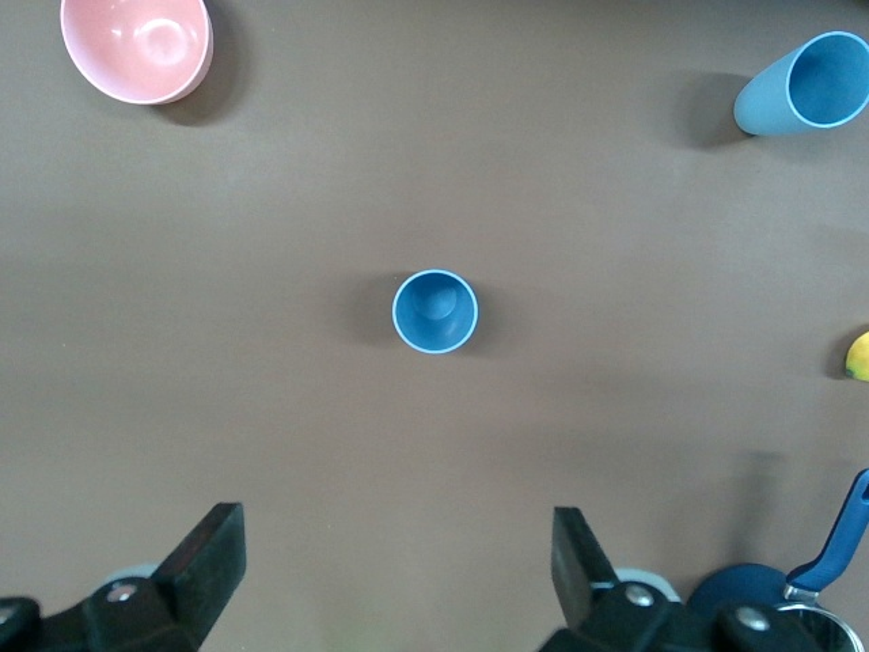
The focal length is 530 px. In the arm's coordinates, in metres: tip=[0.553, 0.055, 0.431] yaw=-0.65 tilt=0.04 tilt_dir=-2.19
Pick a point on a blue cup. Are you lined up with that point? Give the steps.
Blue cup: at (436, 311)
Spot straight below the gripper: (423, 328)
Gap right in the image ~ 0.015 m
Gap up in the image ~ 0.012 m
Image right, in the arm's axes = (cos(yaw), sin(yaw)) = (cos(-0.65), sin(-0.65)) = (0.796, -0.605)
Image up, in the arm's axes = (-sin(yaw), cos(yaw)) = (0.605, 0.796)
Move = gap right * image right + gap up * image up = 0.015 * (0.796, -0.605) + 0.012 * (0.605, 0.796) = (0.019, 0.000) m
Goal = tip + move = (0.553, 0.055) + (0.019, 0.000) = (0.572, 0.055) m
Length of the move = sqrt(0.019**2 + 0.000**2) = 0.019 m
Lined up (within 0.02 m)? 0.019 < 0.02, so yes
